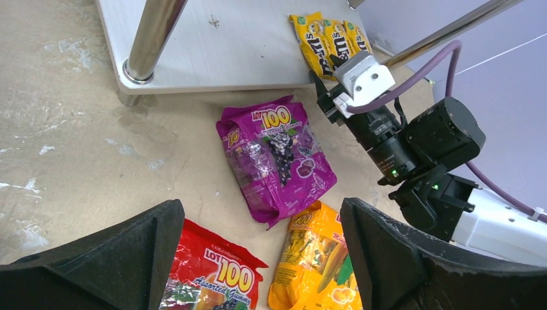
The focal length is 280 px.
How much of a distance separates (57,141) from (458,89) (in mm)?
1017

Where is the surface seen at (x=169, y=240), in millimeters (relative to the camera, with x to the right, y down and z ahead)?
(-50, 39, 129)

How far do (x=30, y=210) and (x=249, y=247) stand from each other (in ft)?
0.801

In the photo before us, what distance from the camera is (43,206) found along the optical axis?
0.268 m

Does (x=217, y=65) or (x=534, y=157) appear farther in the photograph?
(x=534, y=157)

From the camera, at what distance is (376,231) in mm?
104

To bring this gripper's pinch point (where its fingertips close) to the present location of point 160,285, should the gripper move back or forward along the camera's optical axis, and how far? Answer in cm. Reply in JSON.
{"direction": "back", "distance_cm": 2.9}

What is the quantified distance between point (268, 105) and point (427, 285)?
360mm

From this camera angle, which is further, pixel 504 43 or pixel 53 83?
pixel 504 43

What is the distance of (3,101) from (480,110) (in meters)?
1.019

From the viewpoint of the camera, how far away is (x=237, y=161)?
370 mm

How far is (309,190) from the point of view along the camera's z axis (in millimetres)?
404

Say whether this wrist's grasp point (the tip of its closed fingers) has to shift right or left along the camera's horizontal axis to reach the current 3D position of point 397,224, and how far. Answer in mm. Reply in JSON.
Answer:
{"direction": "right", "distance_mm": 52}

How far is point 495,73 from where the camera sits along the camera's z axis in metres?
0.796

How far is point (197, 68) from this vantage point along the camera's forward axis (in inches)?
13.01

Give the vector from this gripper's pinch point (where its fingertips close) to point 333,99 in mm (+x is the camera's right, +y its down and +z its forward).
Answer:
(70, -90, 165)

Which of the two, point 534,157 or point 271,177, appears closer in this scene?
point 271,177

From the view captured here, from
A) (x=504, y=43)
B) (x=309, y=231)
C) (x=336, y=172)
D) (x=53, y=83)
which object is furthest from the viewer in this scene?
(x=504, y=43)

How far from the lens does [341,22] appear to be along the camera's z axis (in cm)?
51.8

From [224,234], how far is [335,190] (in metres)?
0.233

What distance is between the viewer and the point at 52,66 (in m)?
0.300

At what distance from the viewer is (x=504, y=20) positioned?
69.3 centimetres

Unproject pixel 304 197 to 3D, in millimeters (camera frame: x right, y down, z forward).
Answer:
(38, 57, 398)

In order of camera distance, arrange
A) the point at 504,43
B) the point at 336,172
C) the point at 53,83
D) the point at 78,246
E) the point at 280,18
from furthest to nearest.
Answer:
the point at 504,43 > the point at 336,172 > the point at 280,18 > the point at 53,83 > the point at 78,246

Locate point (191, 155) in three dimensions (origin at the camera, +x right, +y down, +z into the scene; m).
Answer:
(-0.114, -0.002, 0.369)

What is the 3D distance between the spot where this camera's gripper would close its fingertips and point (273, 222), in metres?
0.224

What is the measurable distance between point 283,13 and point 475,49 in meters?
0.657
